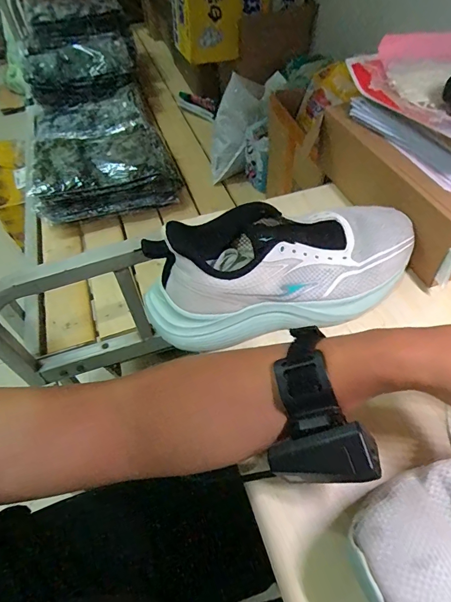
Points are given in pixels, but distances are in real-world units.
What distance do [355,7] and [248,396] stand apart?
1.299 metres

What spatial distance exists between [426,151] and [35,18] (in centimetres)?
157.4

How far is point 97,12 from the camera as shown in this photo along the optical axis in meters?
1.366

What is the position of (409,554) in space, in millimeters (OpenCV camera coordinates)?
(104, 142, 212)

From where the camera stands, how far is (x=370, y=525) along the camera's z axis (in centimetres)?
22.6

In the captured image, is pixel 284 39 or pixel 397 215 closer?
pixel 397 215

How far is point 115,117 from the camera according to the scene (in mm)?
1235

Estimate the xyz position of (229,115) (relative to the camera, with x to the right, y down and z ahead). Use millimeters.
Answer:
(10, -500, 999)

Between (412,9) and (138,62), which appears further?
(138,62)

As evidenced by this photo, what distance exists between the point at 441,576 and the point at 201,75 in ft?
4.278

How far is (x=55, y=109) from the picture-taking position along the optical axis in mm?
1297

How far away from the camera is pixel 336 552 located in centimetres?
26.3

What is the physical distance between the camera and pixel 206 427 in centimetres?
27.7

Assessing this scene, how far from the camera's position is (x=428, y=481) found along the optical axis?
23.5cm

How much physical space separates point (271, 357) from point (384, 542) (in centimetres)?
12.8

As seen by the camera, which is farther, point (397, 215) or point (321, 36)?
point (321, 36)

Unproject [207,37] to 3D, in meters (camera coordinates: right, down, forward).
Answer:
(-0.050, -0.727, 1.024)

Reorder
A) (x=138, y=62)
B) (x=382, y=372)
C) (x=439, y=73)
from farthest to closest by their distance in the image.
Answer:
(x=138, y=62)
(x=439, y=73)
(x=382, y=372)

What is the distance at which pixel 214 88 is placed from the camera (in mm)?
1223

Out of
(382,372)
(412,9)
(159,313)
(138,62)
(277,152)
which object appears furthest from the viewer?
(138,62)

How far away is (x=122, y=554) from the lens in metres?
0.482

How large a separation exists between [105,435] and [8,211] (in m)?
1.434

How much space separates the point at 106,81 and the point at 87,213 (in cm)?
63.4
